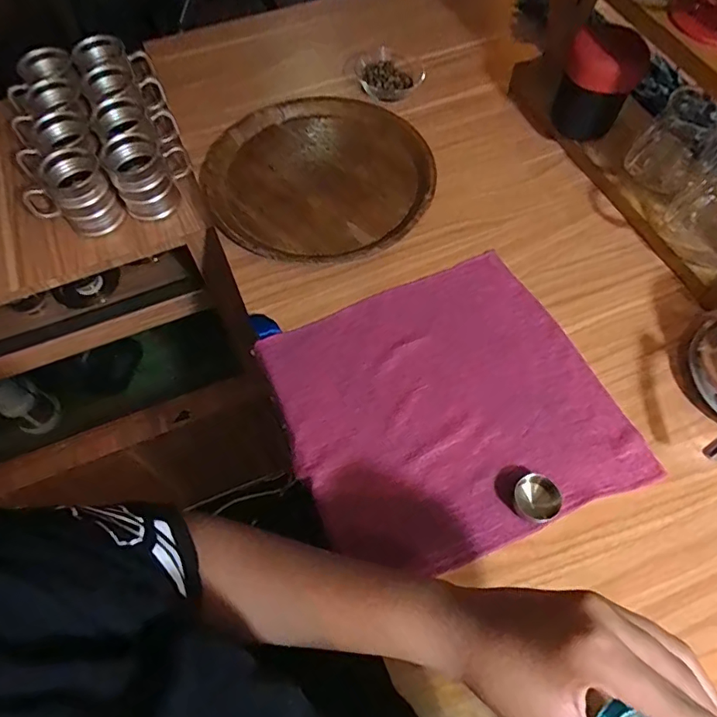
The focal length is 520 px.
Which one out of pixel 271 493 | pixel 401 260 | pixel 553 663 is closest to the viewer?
pixel 553 663

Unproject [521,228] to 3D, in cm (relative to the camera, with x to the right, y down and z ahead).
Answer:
(20.1, -16.1, 64.5)

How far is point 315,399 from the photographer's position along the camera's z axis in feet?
1.811

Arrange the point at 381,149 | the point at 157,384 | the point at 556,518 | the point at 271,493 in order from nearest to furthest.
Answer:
the point at 556,518 < the point at 381,149 < the point at 157,384 < the point at 271,493

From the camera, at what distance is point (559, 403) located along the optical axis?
21.43 inches

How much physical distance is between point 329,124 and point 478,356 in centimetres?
40.1

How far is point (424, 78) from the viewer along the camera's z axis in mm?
748

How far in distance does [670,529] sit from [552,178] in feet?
1.456

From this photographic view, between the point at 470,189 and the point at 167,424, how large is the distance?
0.762 m

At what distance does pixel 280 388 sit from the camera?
0.558m

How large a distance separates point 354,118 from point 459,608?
0.641 metres

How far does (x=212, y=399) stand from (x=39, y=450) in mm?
334

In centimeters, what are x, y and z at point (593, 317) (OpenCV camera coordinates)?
(26.7, -4.6, 59.3)

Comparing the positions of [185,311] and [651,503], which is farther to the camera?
[185,311]

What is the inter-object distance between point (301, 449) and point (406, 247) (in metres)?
0.274

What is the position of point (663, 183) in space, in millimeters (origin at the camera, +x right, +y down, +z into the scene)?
(373, -214, 639)

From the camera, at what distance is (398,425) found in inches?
21.02

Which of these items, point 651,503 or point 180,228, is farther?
point 180,228

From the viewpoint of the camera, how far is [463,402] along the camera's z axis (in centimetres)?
54.5

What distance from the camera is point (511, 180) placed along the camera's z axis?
0.681 meters

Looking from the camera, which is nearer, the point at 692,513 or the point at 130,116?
the point at 692,513

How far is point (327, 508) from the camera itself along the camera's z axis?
19.66 inches

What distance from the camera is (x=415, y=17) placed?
0.876 meters
